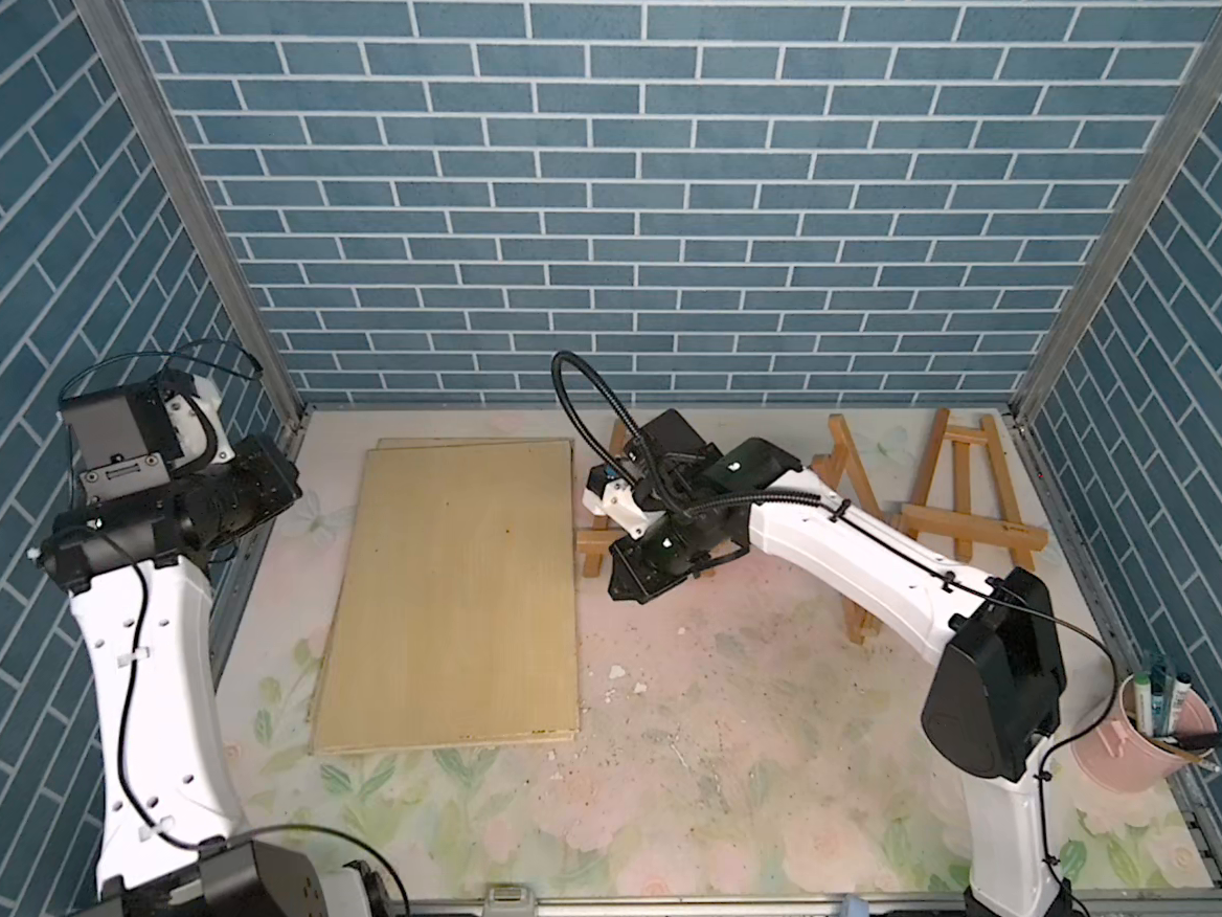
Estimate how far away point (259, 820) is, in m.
0.834
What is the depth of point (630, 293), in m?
1.101
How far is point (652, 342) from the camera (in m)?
1.175
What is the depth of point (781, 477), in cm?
62.2
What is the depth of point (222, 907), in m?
0.380
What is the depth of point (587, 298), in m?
1.108
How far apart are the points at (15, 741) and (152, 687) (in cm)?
42.2
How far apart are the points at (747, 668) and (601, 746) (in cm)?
20.5
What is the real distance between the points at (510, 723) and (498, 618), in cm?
14.2
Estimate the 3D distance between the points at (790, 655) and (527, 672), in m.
0.329
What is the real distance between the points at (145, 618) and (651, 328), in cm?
83.2
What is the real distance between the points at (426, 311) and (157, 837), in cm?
85.3
